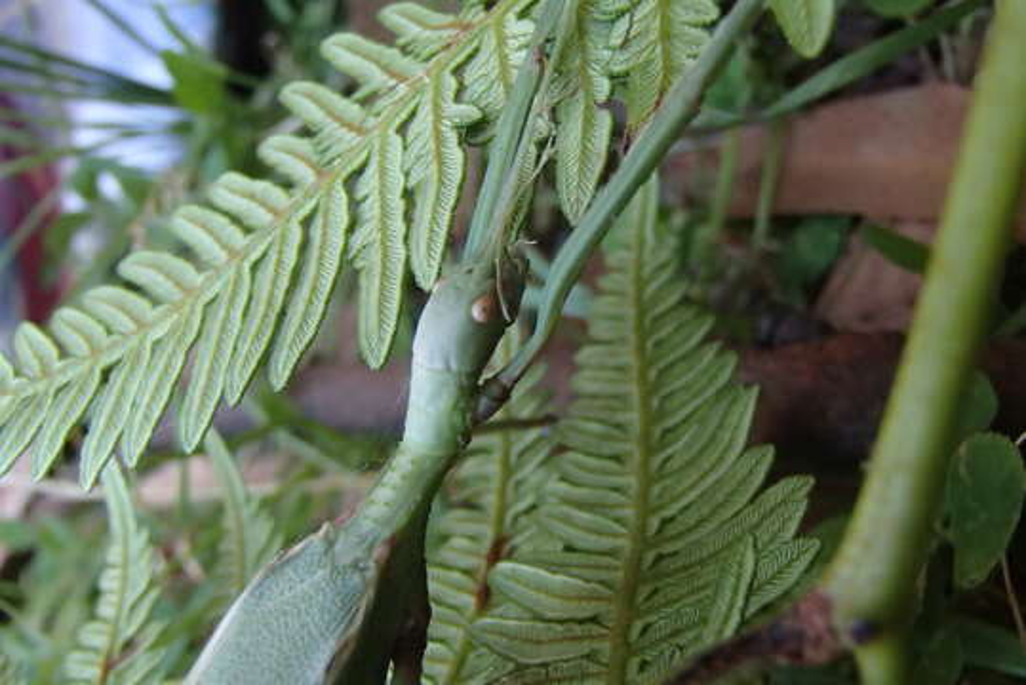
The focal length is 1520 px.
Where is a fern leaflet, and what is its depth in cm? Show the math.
Position in the image: (238, 524)
Opposite edges: (216, 430), (244, 588)
Span in pixels = sqrt((244 - 216)^2 + (588 - 430)^2) = 160 px
Actual span: about 1.6 cm
Distance = focal length * actual span / span in pixels = 1520 * 1.6 / 160 = 15.2 cm
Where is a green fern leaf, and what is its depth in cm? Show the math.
Position in the image: (381, 248)
Opposite edges: (375, 368), (385, 132)
Span in pixels = sqrt((385 - 375)^2 + (368 - 132)^2) = 236 px
Actual span: about 1.9 cm
Distance = focal length * actual span / span in pixels = 1520 * 1.9 / 236 = 12.2 cm
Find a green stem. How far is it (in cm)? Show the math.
Position in the image: (716, 206)
Opposite edges: (699, 282), (737, 130)
Span in pixels = sqrt((737 - 699)^2 + (282 - 130)^2) = 157 px
Actual span: about 1.9 cm
Distance = focal length * actual span / span in pixels = 1520 * 1.9 / 157 = 18.4 cm
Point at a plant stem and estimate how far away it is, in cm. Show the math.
Position in the image: (769, 183)
Opposite edges: (758, 255), (779, 118)
Span in pixels = sqrt((779 - 758)^2 + (255 - 118)^2) = 139 px
Actual span: about 1.6 cm
Distance = focal length * actual span / span in pixels = 1520 * 1.6 / 139 = 17.5 cm
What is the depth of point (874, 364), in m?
0.147
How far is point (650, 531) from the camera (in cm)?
12.7
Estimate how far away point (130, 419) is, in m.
0.127
